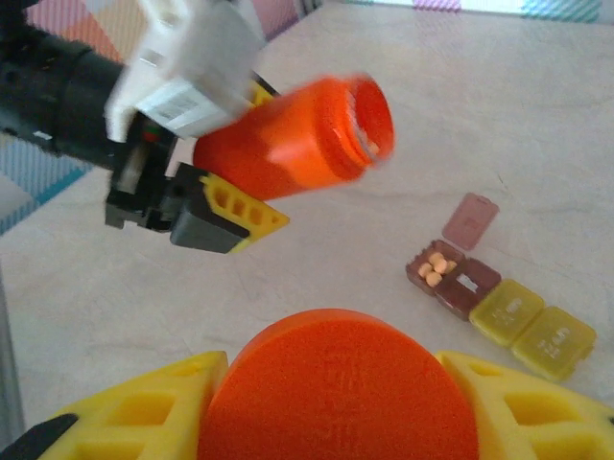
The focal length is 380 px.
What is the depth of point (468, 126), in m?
0.385
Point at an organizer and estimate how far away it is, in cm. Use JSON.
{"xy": [499, 307], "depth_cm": 24.0}
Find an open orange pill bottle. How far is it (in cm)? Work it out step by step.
Pixel: (297, 144)
Endpoints: (280, 96), (307, 190)
Apparent size = √((307 - 280)² + (190 - 96)²) = 98 px
True size ≈ 4.7 cm
Distance from the camera = focal length × true size / apparent size = 380 × 4.7 / 98 = 18.2 cm
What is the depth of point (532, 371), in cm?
23.0
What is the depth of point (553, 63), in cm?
40.3
